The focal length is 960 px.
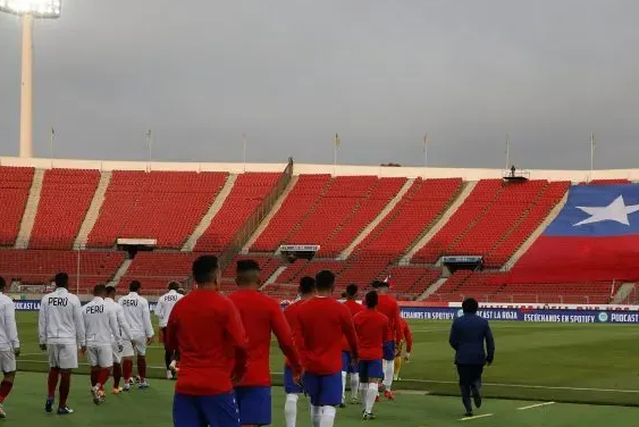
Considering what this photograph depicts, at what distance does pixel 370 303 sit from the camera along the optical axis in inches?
601

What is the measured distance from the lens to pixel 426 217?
256 feet

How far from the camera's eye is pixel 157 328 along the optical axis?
35787 millimetres

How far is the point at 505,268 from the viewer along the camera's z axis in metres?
68.6

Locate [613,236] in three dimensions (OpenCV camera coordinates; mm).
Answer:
(21620, 1703, 69509)

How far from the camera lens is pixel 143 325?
1964 centimetres

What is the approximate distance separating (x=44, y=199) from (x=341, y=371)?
73476mm

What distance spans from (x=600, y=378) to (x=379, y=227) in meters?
54.9

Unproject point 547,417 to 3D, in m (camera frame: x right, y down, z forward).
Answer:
(3.77, 3.37, 15.59)

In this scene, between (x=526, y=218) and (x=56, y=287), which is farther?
(x=526, y=218)

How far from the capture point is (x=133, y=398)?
18.5 meters

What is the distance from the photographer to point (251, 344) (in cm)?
933

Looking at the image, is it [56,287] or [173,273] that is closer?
[56,287]

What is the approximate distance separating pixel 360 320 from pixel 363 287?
4730cm

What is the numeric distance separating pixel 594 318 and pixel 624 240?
56.2 ft

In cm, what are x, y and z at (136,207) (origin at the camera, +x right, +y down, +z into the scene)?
(-1510, -48, 8127)

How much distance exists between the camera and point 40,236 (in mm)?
75738

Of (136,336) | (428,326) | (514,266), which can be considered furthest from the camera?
(514,266)

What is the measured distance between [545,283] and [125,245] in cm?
3300

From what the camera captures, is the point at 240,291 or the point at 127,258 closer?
the point at 240,291

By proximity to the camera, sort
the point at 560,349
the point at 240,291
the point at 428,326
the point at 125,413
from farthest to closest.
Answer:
1. the point at 428,326
2. the point at 560,349
3. the point at 125,413
4. the point at 240,291

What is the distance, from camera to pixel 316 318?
36.9 feet

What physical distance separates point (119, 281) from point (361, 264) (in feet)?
57.3
